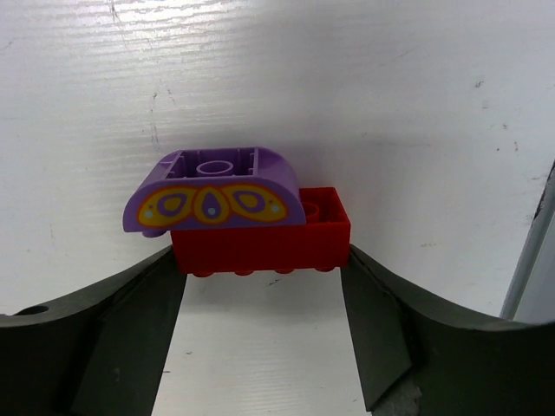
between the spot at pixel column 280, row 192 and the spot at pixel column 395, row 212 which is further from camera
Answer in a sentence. Of the two, the spot at pixel column 280, row 192 and the spot at pixel column 395, row 212, the farther is the spot at pixel column 395, row 212.
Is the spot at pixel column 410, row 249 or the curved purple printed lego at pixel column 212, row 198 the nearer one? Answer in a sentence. Comparing how far the spot at pixel column 410, row 249 and the curved purple printed lego at pixel column 212, row 198 are from the camera, the nearer is the curved purple printed lego at pixel column 212, row 198.
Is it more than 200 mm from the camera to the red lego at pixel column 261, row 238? no
